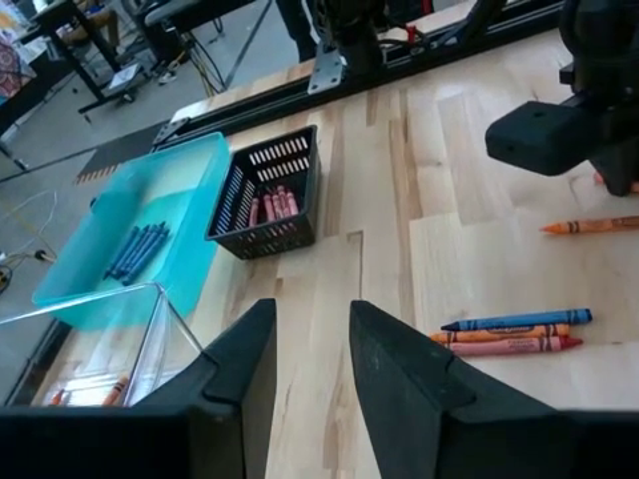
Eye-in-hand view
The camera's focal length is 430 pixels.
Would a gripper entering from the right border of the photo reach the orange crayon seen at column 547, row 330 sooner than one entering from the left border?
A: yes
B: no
A
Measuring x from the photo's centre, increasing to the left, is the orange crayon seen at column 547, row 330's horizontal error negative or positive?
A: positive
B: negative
B
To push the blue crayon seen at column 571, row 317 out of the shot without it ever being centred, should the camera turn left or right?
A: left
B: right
A
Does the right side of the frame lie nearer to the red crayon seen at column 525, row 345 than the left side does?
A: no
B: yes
B
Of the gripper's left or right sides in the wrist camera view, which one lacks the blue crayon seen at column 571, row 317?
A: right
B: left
B
